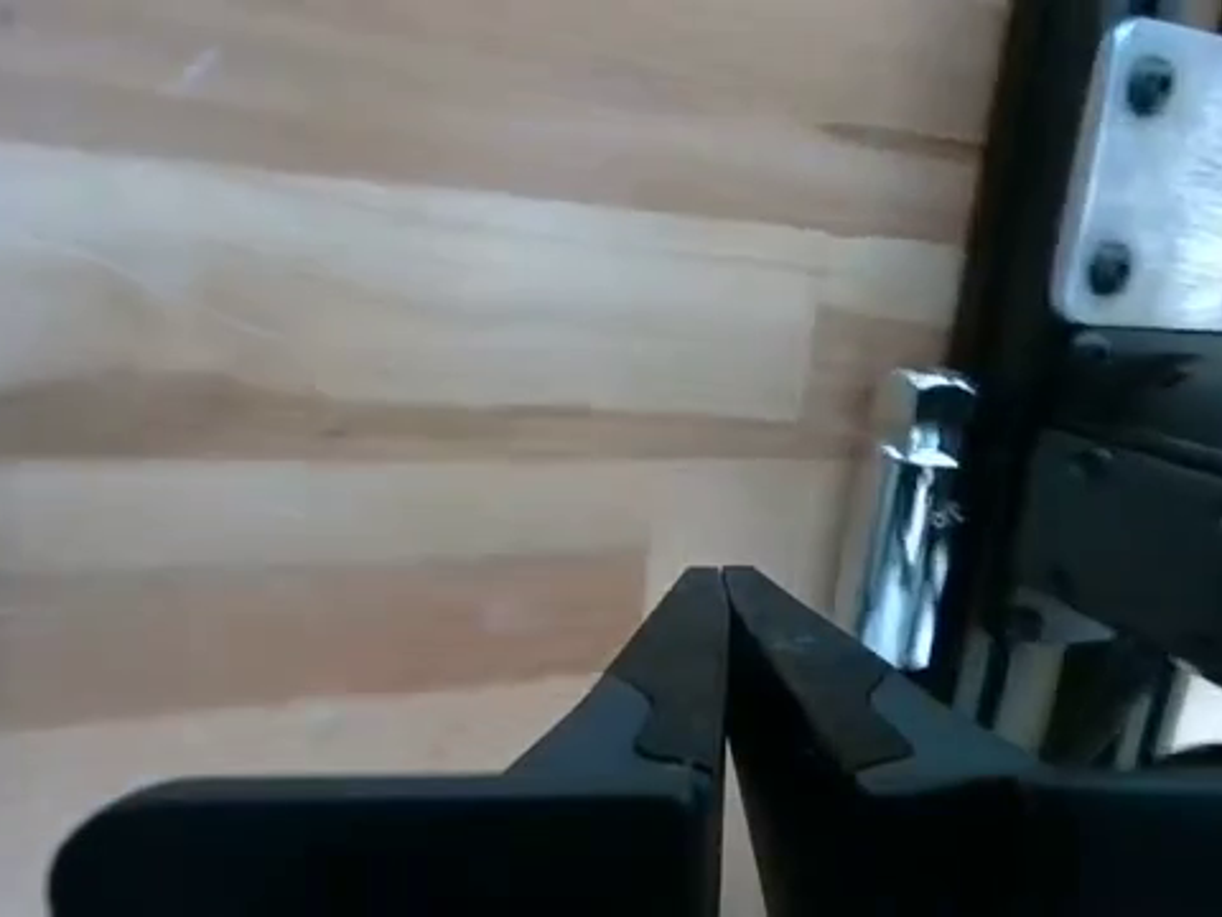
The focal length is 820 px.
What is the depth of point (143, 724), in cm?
13.4
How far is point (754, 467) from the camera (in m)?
0.163
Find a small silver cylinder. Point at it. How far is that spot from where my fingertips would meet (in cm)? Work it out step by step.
Where the fingertips would meet: at (725, 599), depth ≈ 10.9 cm
Small silver cylinder: at (905, 513), depth ≈ 15.9 cm
Ahead = object depth − fingertip depth = 15.9 − 10.9 = 5.0 cm
Right of the fingertips ≈ 4.0 cm
Down from the fingertips ≈ -0.8 cm
Distance = √(ahead² + right² + down²) = √(5.0² + 4.0² + (-0.8)²) = 6.5 cm
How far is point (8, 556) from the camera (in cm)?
12.1
